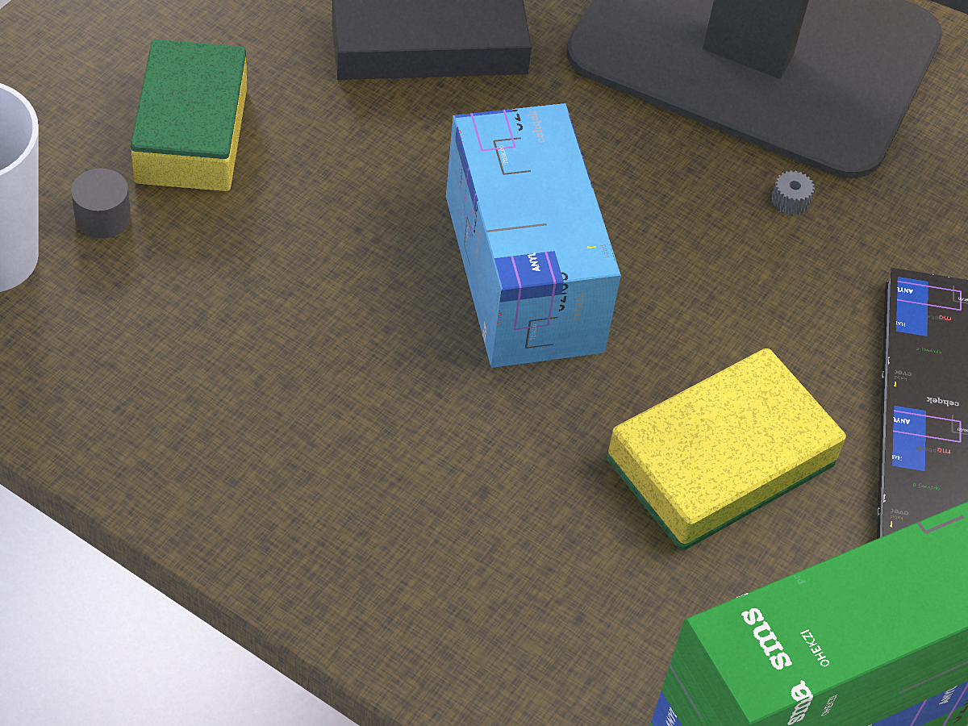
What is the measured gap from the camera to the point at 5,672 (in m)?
1.81

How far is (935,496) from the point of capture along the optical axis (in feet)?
3.63

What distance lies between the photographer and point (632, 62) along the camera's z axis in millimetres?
1296

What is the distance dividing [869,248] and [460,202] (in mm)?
259

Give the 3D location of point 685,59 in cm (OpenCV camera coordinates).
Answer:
(13.2, -19.9, 130.1)

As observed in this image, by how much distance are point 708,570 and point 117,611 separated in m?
0.91

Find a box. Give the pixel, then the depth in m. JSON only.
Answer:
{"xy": [429, 38], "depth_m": 1.272}

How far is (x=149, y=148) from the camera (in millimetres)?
1188

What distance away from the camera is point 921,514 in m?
1.10

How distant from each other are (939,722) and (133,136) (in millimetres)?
579

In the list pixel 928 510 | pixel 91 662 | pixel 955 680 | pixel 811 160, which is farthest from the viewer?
pixel 91 662

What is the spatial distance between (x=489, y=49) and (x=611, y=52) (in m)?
0.08

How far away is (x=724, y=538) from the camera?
1.10 meters

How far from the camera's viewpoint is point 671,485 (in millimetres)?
1080

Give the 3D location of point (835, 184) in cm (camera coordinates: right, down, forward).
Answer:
(22.3, -11.3, 126.0)

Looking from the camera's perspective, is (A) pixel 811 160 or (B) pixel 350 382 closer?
(B) pixel 350 382

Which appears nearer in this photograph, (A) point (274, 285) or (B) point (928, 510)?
(B) point (928, 510)

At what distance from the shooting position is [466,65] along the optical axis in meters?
1.28
